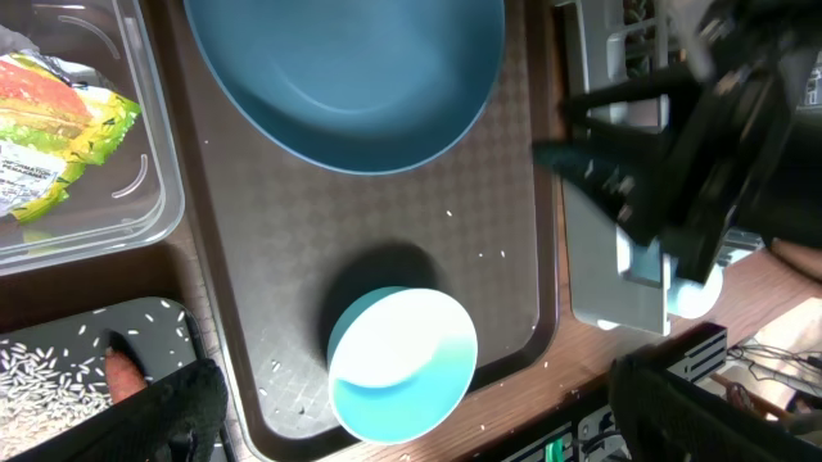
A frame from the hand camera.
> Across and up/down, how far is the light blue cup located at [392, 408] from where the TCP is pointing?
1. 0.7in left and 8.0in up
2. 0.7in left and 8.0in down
2
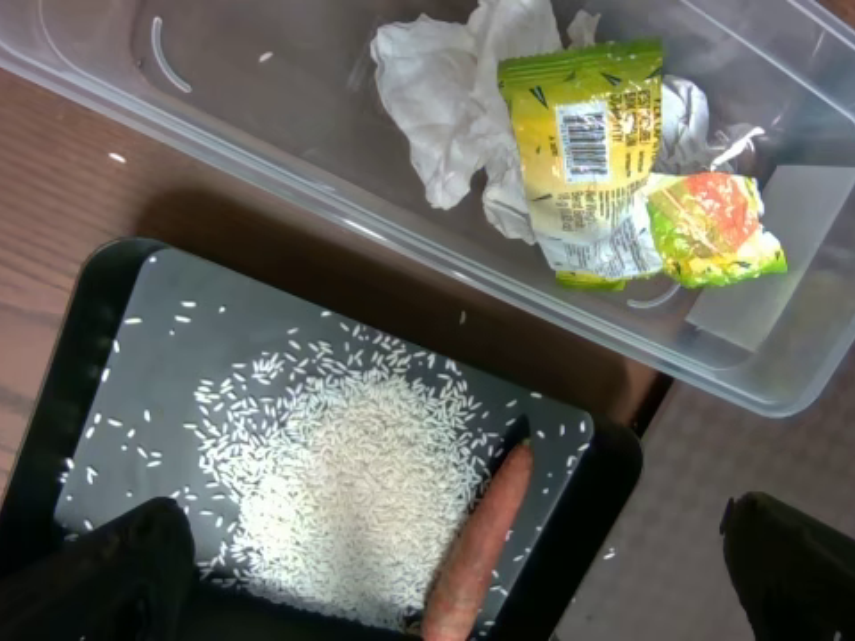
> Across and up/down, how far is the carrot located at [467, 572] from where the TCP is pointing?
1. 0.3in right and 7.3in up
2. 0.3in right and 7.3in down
2
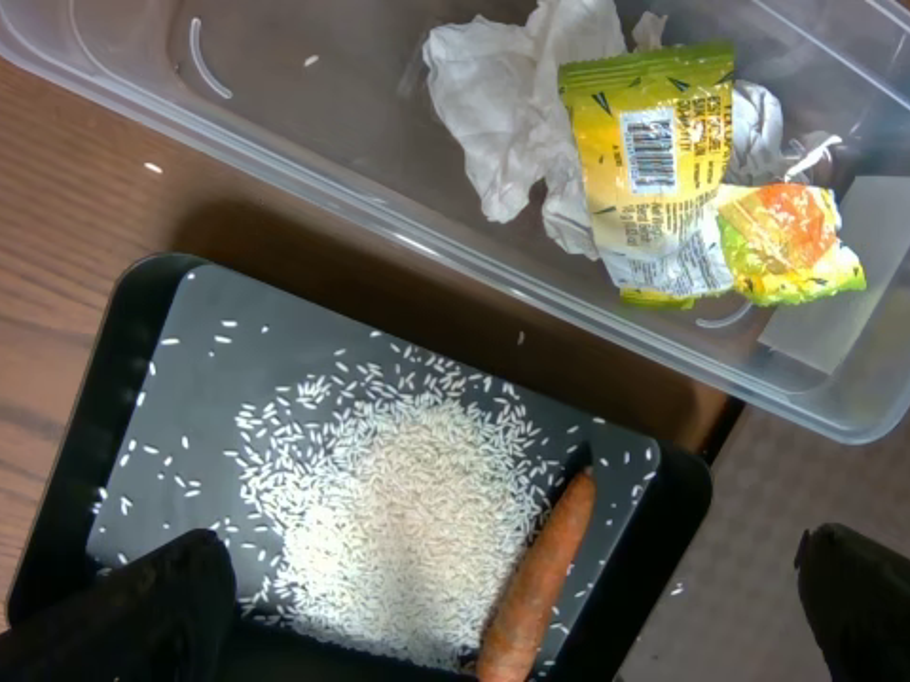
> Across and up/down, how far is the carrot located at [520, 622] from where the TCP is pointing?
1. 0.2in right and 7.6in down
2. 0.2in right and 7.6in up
1
